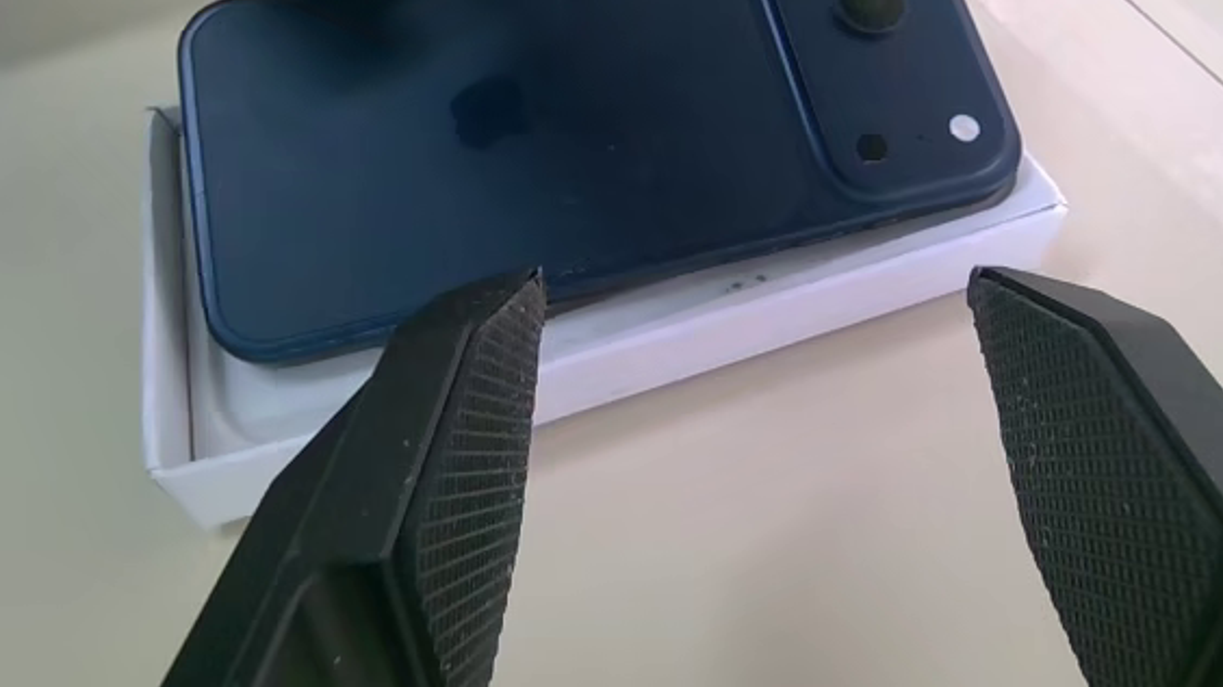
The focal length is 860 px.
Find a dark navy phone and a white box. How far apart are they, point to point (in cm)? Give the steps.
Dark navy phone: at (764, 76), depth ≈ 17.0 cm
White box: at (224, 421), depth ≈ 14.5 cm
Offset in the image plane ≈ 11.4 cm
Depth offset = 17.0 - 14.5 = 2.5 cm
Total distance = sqrt(offset in the image plane^2 + depth offset^2) = sqrt(11.4^2 + 2.5^2) = 11.7 cm
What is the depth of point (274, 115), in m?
0.154
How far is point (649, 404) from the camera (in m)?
0.167
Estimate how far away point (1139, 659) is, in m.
0.066
